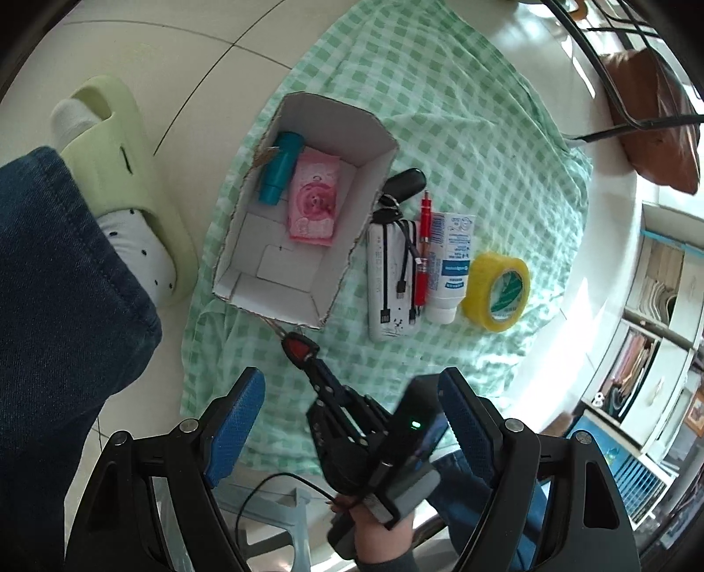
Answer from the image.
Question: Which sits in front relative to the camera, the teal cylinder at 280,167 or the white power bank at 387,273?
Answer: teal cylinder

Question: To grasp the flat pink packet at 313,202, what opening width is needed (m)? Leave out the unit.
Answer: 0.048

